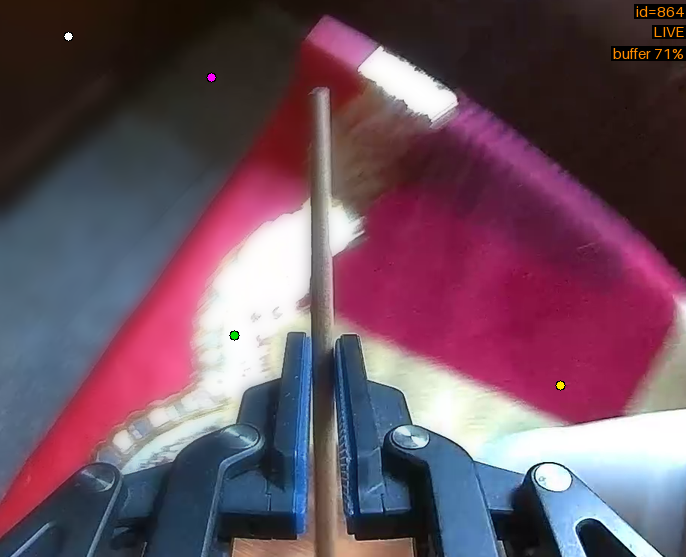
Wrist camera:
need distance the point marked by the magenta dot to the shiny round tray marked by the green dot 81.4 cm.
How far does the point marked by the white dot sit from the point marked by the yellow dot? 66.5 cm.
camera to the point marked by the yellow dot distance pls 23.5 cm.
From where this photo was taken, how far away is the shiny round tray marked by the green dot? 19.7 cm.
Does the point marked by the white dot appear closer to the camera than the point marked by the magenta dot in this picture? Yes.
